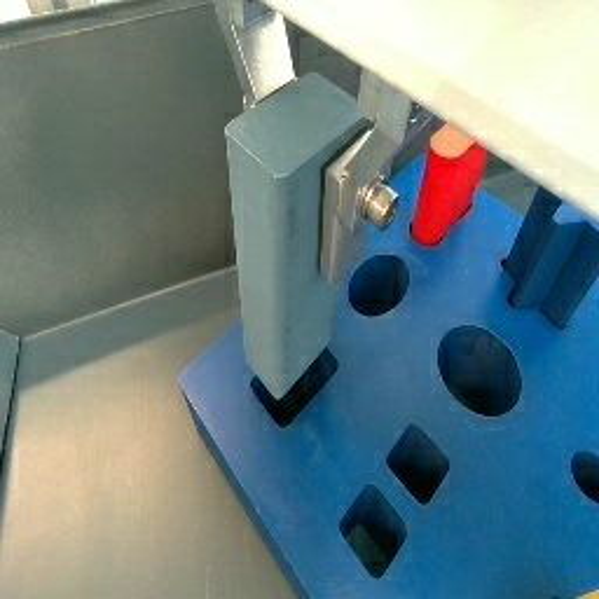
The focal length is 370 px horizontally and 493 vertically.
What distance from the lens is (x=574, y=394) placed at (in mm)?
187

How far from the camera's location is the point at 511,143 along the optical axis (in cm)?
6.5

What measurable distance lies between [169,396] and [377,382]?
0.142 m

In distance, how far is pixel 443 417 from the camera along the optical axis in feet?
0.600

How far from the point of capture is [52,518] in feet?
0.699

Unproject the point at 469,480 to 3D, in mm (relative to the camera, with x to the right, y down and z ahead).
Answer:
(82, 63, 168)

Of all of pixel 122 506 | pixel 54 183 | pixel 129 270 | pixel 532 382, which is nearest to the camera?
pixel 532 382

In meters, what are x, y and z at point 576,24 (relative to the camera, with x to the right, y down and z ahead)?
(0.047, -0.034, 0.060)

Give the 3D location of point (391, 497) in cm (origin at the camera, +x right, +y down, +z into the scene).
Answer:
(4.5, 6.8, 16.5)

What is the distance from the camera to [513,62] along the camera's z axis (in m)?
0.063

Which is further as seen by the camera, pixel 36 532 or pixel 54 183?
pixel 54 183

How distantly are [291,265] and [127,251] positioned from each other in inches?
7.68

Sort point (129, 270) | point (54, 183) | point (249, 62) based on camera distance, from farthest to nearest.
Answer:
point (129, 270), point (54, 183), point (249, 62)

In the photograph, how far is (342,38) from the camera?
0.081 meters

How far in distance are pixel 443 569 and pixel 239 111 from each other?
24.0cm

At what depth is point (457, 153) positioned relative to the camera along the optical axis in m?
0.207

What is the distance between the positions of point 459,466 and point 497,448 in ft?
0.069

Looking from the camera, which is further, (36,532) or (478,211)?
(478,211)

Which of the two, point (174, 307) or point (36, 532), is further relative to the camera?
point (174, 307)

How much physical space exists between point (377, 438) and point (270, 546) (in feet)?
0.225

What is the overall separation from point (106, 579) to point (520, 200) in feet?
1.286

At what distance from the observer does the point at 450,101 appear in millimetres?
70

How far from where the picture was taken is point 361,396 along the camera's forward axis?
0.190m
